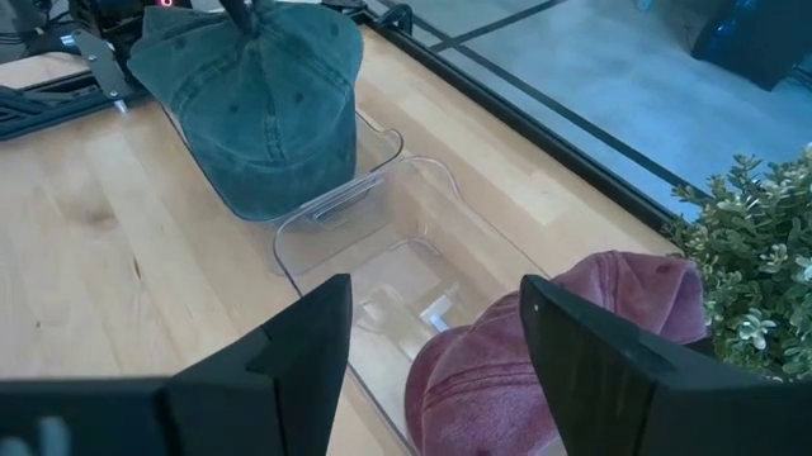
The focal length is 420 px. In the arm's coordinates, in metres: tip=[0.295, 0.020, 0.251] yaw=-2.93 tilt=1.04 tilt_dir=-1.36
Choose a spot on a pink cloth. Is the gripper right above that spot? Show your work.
Pink cloth: pixel (477, 411)
Going straight down, the gripper lands at: (426, 412)
Gap right in the picture ≈ 0.022 m
Gap up in the picture ≈ -0.002 m
Picture right, in the arm's axes = (cos(yaw), sin(yaw)) = (cos(-2.93), sin(-2.93)) = (-0.978, -0.210)
Picture up, in the arm's axes = (-sin(yaw), cos(yaw)) = (0.210, -0.978)
Move = gap right × picture right + gap up × picture up = 0.022 × (-0.978, -0.210) + (-0.002) × (0.210, -0.978) = (-0.022, -0.003) m
Goal = tip + move = (0.295, 0.020) + (-0.022, -0.003) = (0.273, 0.017) m
Length of the move = √((-0.022)² + (-0.003)²) = 0.022 m
Lined up (within 0.02 m)? 0.022 ≥ 0.02, so no
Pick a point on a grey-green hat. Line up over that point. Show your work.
Grey-green hat: pixel (251, 88)
Going straight down, the gripper lands at: (426, 412)
Gap right in the picture ≈ -0.128 m
Gap up in the picture ≈ 0.232 m
Picture right, in the arm's axes = (cos(yaw), sin(yaw)) = (cos(-2.93), sin(-2.93)) = (-0.978, -0.210)
Picture up, in the arm's axes = (-sin(yaw), cos(yaw)) = (0.210, -0.978)
Move = gap right × picture right + gap up × picture up = -0.128 × (-0.978, -0.210) + 0.232 × (0.210, -0.978) = (0.174, -0.200) m
Goal = tip + move = (0.295, 0.020) + (0.174, -0.200) = (0.469, -0.180) m
Length of the move = √(0.174² + (-0.200)²) = 0.265 m
Lined up to begin with (within 0.02 m)? 0.265 ≥ 0.02, so no
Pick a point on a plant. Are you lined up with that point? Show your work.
Plant: pixel (745, 241)
Going straight down, the gripper lands at: (426, 412)
Gap right in the picture ≈ 0.211 m
Gap up in the picture ≈ 0.107 m
Picture right, in the arm's axes = (cos(yaw), sin(yaw)) = (cos(-2.93), sin(-2.93)) = (-0.978, -0.210)
Picture up, in the arm's axes = (-sin(yaw), cos(yaw)) = (0.210, -0.978)
Move = gap right × picture right + gap up × picture up = 0.211 × (-0.978, -0.210) + 0.107 × (0.210, -0.978) = (-0.184, -0.149) m
Goal = tip + move = (0.295, 0.020) + (-0.184, -0.149) = (0.111, -0.129) m
Length of the move = √((-0.184)² + (-0.149)²) = 0.237 m
Lined up (within 0.02 m)? 0.237 ≥ 0.02, so no
